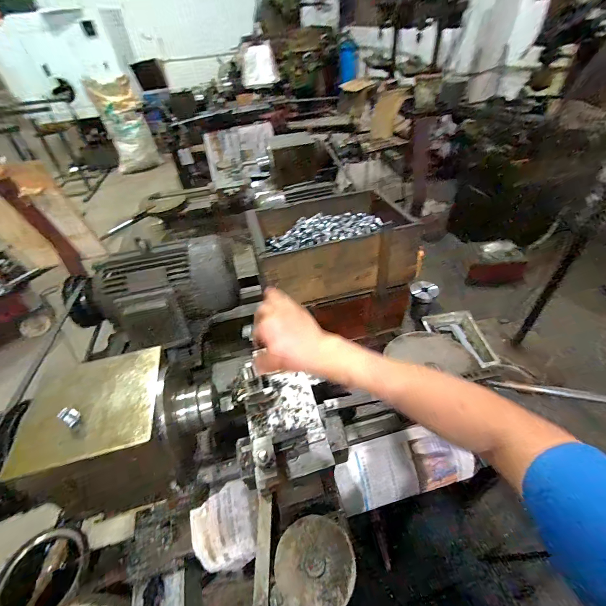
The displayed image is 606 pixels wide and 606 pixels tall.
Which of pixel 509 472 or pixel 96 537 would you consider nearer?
pixel 509 472

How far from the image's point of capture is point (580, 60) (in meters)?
1.511

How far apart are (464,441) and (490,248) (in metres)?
1.999

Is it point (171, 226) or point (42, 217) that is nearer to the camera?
point (42, 217)

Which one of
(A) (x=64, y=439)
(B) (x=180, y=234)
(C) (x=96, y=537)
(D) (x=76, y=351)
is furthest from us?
(B) (x=180, y=234)

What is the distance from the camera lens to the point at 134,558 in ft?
1.819

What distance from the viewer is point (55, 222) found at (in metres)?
0.784

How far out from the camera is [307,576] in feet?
1.233

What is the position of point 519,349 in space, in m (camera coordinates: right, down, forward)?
(1.253, 0.268, 1.783)

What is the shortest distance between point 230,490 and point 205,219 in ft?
3.531

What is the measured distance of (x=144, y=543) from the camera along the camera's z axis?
0.560 meters

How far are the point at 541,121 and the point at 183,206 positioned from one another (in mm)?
1898

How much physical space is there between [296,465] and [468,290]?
2090mm

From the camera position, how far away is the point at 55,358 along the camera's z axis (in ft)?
2.188

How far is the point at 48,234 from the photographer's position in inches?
31.94

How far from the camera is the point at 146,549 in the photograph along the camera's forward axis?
21.92 inches

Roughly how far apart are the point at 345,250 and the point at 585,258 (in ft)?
4.131

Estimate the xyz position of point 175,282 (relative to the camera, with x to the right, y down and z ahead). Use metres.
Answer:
(-0.282, -0.046, 0.683)

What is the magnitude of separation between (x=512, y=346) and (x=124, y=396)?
2.016 meters

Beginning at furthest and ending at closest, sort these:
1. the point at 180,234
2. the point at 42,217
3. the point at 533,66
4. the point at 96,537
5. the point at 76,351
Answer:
the point at 533,66 → the point at 180,234 → the point at 42,217 → the point at 76,351 → the point at 96,537

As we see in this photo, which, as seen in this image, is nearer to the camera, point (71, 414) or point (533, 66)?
point (71, 414)

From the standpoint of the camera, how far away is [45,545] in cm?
51.2

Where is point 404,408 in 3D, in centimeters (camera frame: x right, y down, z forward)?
(11.7, 12.3, 35.7)
